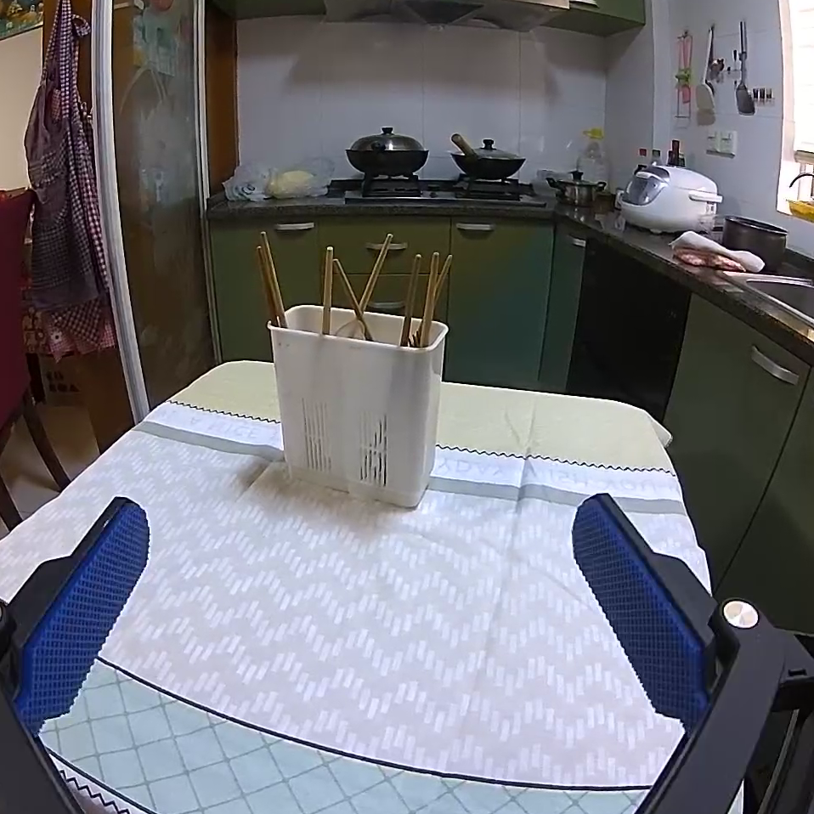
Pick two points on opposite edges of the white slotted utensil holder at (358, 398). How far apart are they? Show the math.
Physical span: about 13.9 cm
Opposite edges: (279, 397), (437, 414)
Span in pixels = sqrt((437 - 279)^2 + (414 - 397)^2) = 159 px
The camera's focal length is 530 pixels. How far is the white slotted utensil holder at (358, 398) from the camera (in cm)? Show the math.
Depth = focal length * physical span / span in pixels = 530 * 13.9 / 159 = 46.3 cm
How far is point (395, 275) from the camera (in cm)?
189.7
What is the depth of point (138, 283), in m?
1.283
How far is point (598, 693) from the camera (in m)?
0.264
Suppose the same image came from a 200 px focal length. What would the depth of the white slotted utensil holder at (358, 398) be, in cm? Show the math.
Depth = focal length * physical span / span in pixels = 200 * 13.9 / 159 = 17.5 cm
